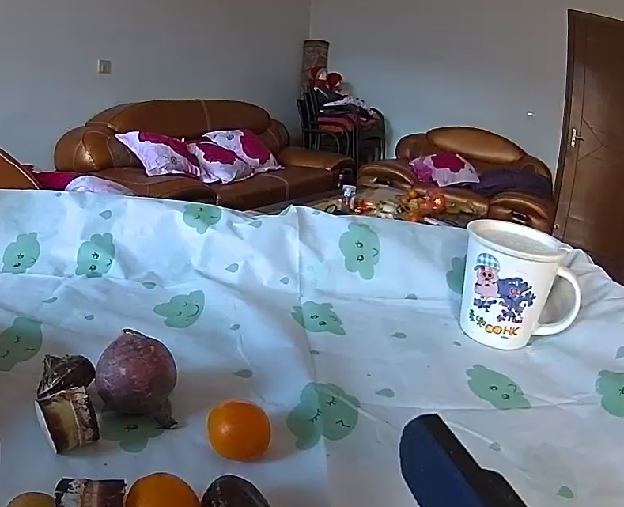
The cloud-print tablecloth at (430, 366) and the cartoon mug at (513, 283) are 0.10 metres apart.
From where the picture was taken, the purple fruit at (135, 372) is about 0.26 metres away.
The distance from the camera to the cloud-print tablecloth at (430, 366) comes out to 0.38 metres.
Along the camera's viewing axis, the cartoon mug at (513, 283) is 0.40 metres out.
